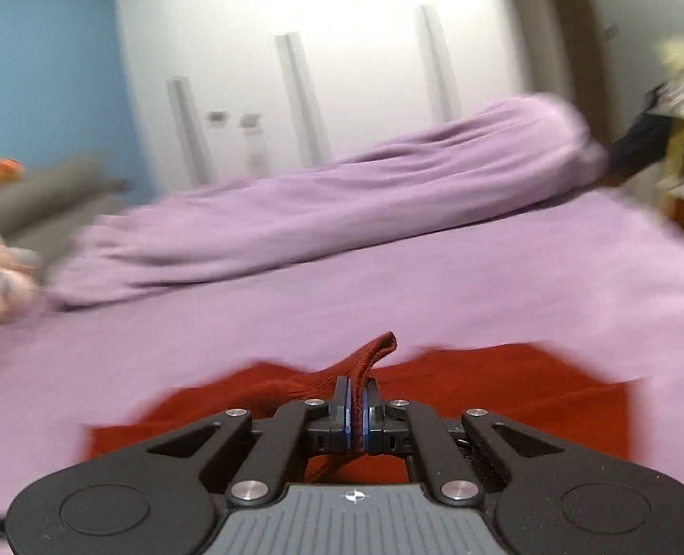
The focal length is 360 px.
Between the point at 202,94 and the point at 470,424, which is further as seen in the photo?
the point at 202,94

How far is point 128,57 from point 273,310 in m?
2.595

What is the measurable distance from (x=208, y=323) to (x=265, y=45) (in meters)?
1.916

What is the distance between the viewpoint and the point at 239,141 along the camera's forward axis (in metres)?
2.051

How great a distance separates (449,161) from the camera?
2.321 ft

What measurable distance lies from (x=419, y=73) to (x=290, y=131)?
0.819 metres

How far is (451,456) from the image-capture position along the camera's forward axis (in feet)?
0.211

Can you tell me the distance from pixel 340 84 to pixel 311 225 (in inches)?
60.37

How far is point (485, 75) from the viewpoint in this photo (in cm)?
163.0

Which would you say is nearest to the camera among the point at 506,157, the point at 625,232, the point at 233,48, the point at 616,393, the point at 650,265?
the point at 616,393

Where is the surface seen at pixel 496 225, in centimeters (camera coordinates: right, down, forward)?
(27.0, -9.4, 58.0)

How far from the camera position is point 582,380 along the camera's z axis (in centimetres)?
21.8

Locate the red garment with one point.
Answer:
(369, 360)

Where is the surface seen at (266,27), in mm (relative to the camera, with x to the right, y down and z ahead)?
(-454, -1489, 1698)

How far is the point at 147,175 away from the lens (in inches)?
86.25

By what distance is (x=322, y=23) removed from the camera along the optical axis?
5.421ft

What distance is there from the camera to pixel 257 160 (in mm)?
2091

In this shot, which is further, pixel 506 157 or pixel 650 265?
pixel 506 157
